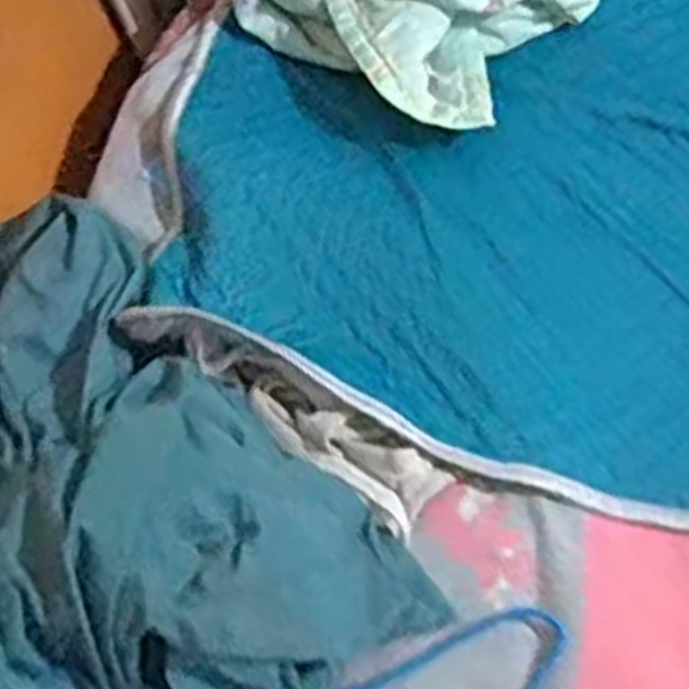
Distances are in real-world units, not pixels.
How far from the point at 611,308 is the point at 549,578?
0.20 m

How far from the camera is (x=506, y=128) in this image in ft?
2.91

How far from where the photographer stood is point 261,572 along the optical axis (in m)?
0.68

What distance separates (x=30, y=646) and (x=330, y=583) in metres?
0.17

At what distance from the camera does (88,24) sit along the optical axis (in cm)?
96.1

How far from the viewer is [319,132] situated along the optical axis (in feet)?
2.95

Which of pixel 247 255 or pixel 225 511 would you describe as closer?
pixel 225 511

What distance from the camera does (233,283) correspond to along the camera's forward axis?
0.83 meters

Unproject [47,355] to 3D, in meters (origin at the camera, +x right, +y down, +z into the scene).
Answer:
(-0.198, 0.007, 0.772)

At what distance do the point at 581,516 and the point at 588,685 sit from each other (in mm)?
99

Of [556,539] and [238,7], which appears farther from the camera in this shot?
[238,7]

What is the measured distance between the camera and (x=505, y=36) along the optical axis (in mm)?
931

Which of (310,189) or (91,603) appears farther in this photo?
(310,189)

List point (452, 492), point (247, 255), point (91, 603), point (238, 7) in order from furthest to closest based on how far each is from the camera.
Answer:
point (238, 7)
point (247, 255)
point (452, 492)
point (91, 603)

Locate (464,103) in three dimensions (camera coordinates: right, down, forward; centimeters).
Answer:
(9.3, -18.6, 88.2)

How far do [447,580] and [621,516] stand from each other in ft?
0.38

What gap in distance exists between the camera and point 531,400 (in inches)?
30.24

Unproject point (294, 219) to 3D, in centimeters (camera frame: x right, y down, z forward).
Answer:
(-3.7, -9.4, 85.4)

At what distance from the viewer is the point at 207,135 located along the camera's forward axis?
35.42 inches

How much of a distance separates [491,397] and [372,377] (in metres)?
0.08

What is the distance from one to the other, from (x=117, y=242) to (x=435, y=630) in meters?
0.34

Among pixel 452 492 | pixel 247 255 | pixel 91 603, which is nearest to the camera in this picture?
pixel 91 603

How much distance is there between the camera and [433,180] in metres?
0.86
